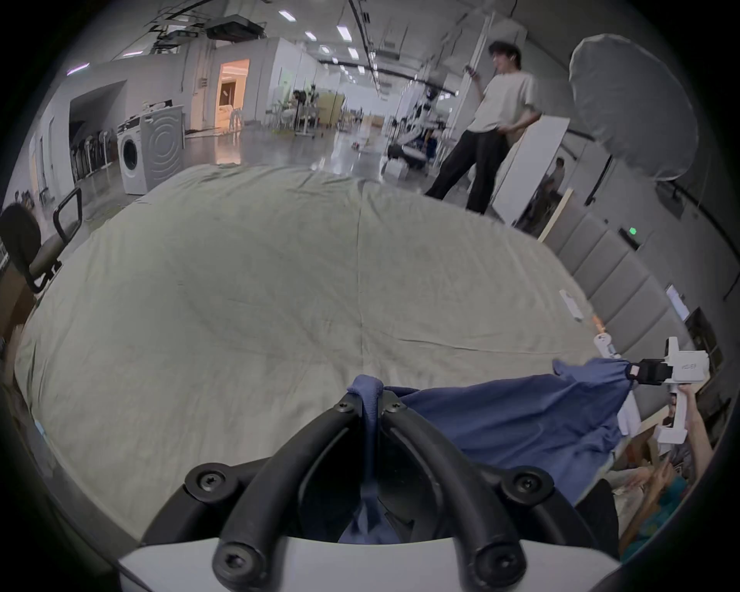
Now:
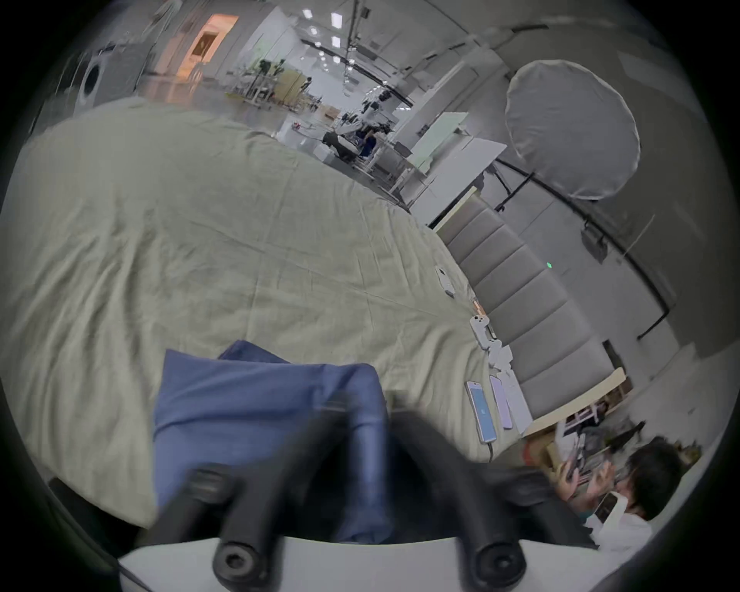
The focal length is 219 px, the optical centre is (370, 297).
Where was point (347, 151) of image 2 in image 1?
[416, 160]
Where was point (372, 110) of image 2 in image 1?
[426, 113]
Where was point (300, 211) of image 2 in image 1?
[463, 279]
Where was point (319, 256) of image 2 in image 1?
[502, 334]
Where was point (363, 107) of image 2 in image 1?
[415, 111]
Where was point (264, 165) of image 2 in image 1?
[396, 222]
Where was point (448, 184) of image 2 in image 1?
[523, 172]
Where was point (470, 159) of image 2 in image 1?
[537, 141]
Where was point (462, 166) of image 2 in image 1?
[532, 150]
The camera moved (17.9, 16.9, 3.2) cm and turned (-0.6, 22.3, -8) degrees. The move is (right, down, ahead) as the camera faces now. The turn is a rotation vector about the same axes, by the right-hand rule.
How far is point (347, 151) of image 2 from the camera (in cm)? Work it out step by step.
Same point in image 1: (416, 160)
Lens distortion: too large to triangulate
Depth ≈ 327.8 cm
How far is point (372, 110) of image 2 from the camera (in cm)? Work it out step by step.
Same point in image 1: (426, 113)
Lens distortion: too large to triangulate
Depth ≈ 284.4 cm
